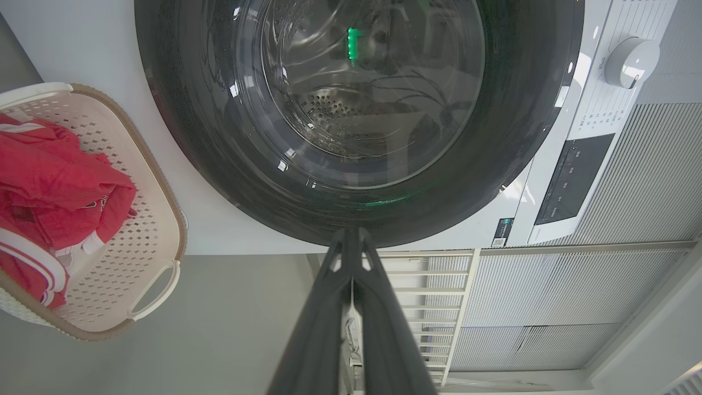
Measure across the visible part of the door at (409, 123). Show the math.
Actual size ≈ 49.5 cm
Endpoints: (165, 123), (552, 123)
Apparent size = 552 - 165 = 387 px
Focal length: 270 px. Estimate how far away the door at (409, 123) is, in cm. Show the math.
Depth = focal length × actual size / apparent size = 270 × 49.5 / 387 = 34.5 cm
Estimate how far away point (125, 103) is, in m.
0.376
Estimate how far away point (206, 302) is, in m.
0.758
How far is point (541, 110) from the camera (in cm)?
31.0
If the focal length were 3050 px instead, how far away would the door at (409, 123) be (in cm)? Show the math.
Depth = focal length × actual size / apparent size = 3050 × 49.5 / 387 = 390.1 cm
